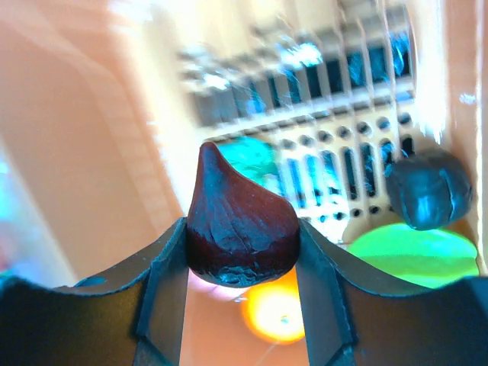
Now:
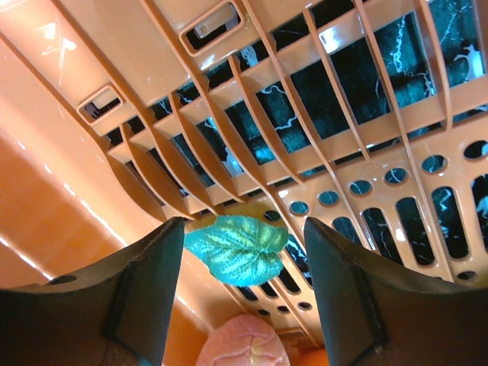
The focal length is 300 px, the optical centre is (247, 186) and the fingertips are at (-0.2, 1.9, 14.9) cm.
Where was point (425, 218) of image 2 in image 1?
[356, 163]
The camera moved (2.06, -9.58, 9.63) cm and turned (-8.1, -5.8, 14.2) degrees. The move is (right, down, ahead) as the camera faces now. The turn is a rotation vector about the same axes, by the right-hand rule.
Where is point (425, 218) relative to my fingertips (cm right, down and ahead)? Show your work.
Match in image 1: (356, 163)
Lens distortion: small
Corrected for the turn = (356, 163) rotated by (8.1, 5.8, -14.2) degrees = (380, 86)
Shift in y = 86 - 218 = -132 px
Pixels from centre = 86 - 186 = -100 px
Depth = (focal length × move down - pixels from centre × move ahead) / shift = (300 × (-9.58) - (-100) × 9.63) / (-132) = (-2874 - (-963)) / (-132) = -1911 / (-132) = 14.5 cm
Right of the camera = (x - centre x) × depth / focal length = (425 - 247) × 14.5 / 300 = 8.6 cm
Down from the camera = (y - centre y) × depth / focal length = (218 - 186) × 14.5 / 300 = 1.5 cm
From the fingertips = (right, down, depth) - fingertips = (8.6, 1.5, 14.5) - (-0.2, 1.9, 14.9) = (8.8, -0.4, -0.4) cm
Is that point where the fingertips would close? no
